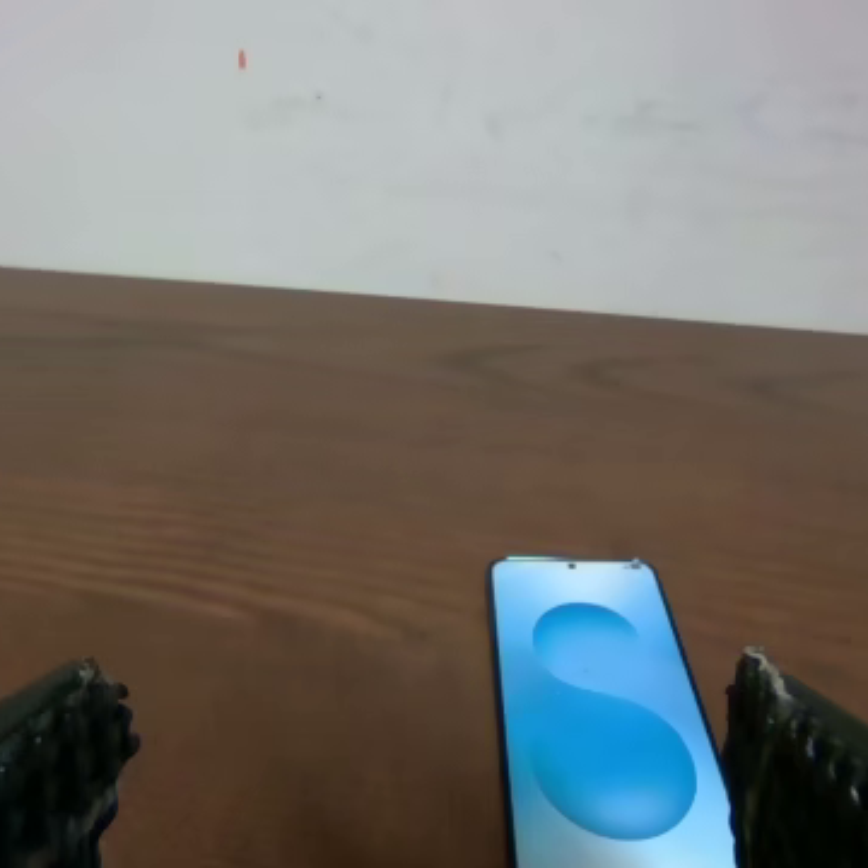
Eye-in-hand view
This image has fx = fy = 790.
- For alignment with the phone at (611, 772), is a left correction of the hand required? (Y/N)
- N.
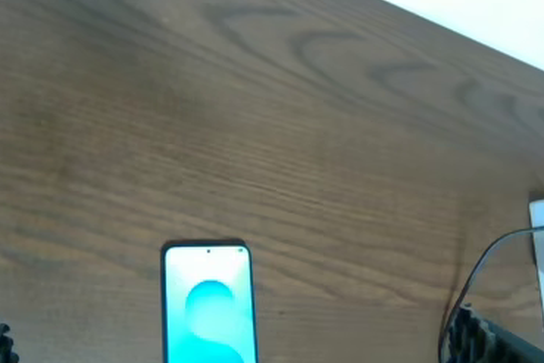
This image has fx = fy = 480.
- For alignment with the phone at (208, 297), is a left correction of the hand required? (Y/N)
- Y.
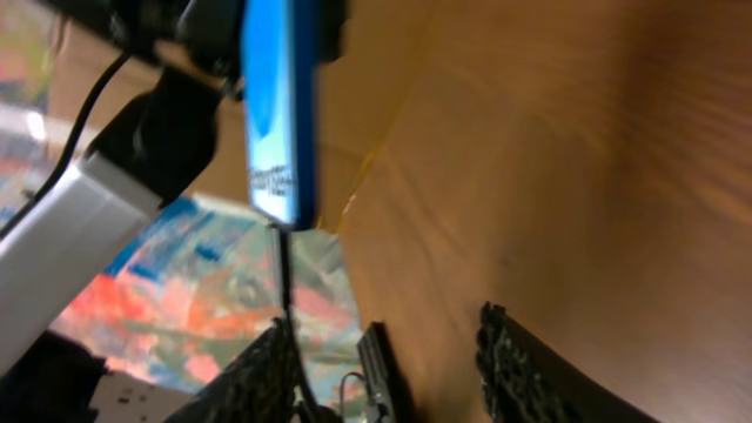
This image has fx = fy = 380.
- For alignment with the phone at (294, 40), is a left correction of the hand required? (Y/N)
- Y.
